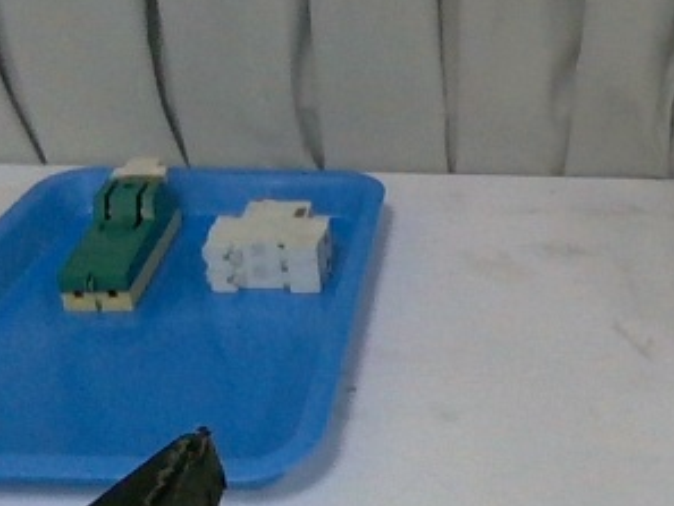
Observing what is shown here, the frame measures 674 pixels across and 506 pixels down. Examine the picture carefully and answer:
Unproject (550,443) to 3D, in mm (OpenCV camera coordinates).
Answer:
(113, 101, 468)

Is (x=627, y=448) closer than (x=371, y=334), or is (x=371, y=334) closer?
(x=627, y=448)

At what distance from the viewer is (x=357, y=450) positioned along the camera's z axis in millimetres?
479

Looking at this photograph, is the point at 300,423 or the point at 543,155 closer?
the point at 300,423

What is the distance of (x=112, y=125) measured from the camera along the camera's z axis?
0.77 meters

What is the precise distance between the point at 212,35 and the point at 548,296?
0.32 metres

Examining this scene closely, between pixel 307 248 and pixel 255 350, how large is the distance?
0.244 ft

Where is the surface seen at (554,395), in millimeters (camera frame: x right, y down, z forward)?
(123, 81, 500)

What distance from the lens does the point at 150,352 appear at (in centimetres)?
57.1

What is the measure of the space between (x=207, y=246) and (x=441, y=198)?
20.5 centimetres

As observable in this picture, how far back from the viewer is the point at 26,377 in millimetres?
561

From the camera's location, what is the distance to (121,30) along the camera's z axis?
72.1cm

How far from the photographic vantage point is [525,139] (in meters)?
0.72

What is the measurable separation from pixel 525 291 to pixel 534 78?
18.6 cm

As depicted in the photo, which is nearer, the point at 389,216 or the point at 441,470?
the point at 441,470

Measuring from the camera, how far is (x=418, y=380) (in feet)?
1.72

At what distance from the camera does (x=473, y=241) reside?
65.8 cm

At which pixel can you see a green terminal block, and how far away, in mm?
(121, 246), 627 mm

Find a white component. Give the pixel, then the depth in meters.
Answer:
(271, 246), 0.597 meters
